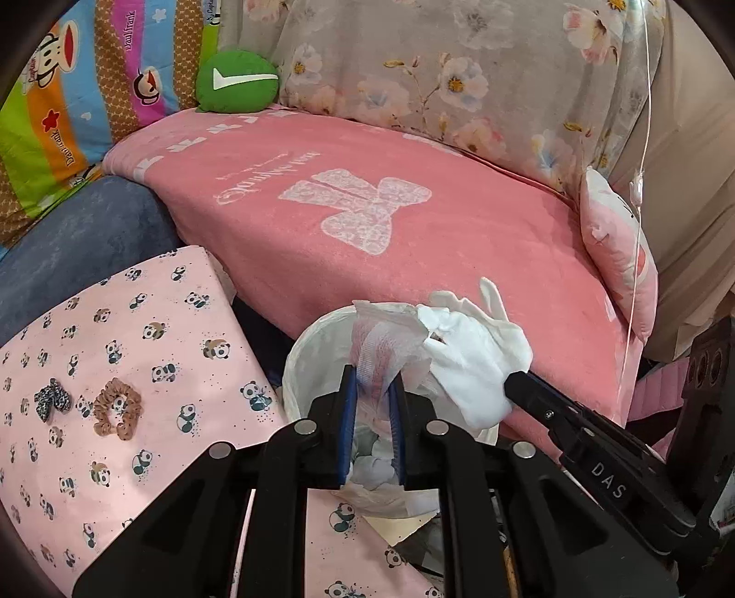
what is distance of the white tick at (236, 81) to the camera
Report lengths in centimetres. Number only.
73.6

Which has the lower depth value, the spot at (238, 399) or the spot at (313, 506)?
spot at (313, 506)

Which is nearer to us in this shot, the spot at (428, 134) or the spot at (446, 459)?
spot at (446, 459)

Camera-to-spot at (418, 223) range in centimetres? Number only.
46.8

